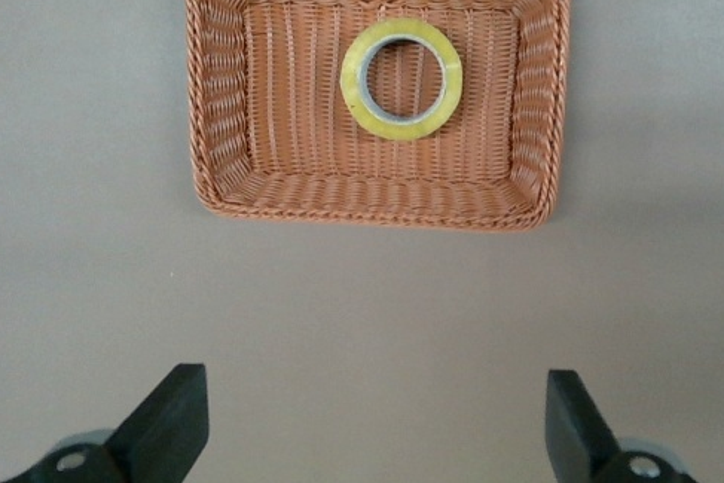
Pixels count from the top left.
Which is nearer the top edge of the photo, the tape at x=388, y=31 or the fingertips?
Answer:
the tape at x=388, y=31
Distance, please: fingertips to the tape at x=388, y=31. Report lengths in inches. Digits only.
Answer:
16.3
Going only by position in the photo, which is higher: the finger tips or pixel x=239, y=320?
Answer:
pixel x=239, y=320
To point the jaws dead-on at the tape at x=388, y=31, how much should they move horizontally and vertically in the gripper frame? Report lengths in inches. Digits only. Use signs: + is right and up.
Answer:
(-0.6, 6.6)
